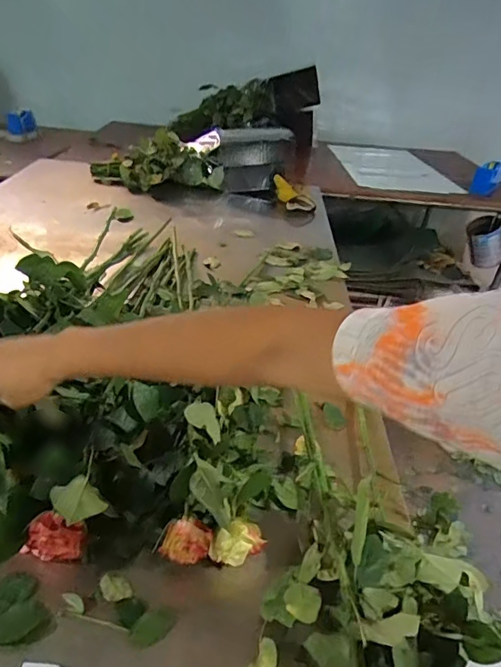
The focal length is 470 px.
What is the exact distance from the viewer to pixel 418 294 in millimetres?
2021

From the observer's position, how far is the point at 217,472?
1.689ft

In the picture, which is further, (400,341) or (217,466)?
(217,466)

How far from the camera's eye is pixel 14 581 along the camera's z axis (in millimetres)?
466

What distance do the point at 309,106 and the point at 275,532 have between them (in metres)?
2.046

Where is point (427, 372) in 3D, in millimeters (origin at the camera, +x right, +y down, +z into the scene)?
(95, 21, 251)

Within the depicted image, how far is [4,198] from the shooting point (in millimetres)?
1280

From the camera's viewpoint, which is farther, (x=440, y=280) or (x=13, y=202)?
(x=440, y=280)

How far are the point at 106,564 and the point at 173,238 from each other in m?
0.760

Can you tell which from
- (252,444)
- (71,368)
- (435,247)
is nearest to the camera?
(71,368)

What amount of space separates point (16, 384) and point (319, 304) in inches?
26.29

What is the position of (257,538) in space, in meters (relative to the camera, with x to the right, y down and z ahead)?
(0.007, 0.214, 0.488)

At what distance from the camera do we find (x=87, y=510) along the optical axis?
0.405 m

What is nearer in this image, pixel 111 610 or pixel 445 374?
pixel 445 374

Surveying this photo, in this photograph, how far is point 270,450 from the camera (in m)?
0.639

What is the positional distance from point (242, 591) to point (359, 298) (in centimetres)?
153.7

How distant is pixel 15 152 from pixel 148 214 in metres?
1.216

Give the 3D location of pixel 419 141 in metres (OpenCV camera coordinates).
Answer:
(0.858, -0.976, 2.375)

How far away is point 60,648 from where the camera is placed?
418mm

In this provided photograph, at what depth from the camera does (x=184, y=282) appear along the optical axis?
37.68 inches

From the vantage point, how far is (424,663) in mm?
430

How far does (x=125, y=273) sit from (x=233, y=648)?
2.470ft

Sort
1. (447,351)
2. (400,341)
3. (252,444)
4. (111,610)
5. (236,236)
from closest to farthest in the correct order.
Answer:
(447,351) < (400,341) < (111,610) < (252,444) < (236,236)
